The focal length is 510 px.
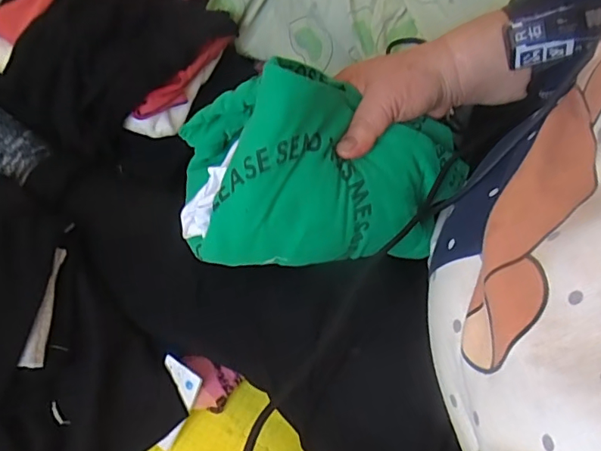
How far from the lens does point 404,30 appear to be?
534 mm

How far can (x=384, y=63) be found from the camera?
0.41 meters

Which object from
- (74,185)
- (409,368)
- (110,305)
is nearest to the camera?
(409,368)

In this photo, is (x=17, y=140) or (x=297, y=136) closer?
(x=297, y=136)

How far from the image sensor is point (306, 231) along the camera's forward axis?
0.38 meters

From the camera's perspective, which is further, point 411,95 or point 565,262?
point 411,95

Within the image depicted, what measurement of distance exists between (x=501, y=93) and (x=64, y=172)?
0.44m

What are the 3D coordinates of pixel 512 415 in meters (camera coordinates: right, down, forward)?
(0.095, 0.086, 0.231)

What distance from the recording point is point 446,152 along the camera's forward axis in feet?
1.40

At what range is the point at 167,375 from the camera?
1.652ft

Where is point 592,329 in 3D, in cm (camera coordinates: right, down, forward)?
(12.1, 4.3, 21.2)

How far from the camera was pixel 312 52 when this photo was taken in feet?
2.04

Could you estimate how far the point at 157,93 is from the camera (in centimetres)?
57.1

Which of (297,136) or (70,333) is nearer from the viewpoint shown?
(297,136)

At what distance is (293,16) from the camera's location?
0.62m

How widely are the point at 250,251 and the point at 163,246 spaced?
18.8 centimetres

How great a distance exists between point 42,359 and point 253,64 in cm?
44.4

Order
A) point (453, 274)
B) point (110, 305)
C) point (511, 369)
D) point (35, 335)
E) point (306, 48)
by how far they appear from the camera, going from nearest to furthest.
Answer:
point (511, 369) → point (453, 274) → point (35, 335) → point (110, 305) → point (306, 48)

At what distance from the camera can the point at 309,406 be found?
0.40m

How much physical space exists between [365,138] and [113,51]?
1.109 feet

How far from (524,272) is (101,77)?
0.49 meters

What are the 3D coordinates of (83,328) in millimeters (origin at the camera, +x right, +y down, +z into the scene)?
(-199, 94, 469)

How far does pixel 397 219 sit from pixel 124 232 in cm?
28.8
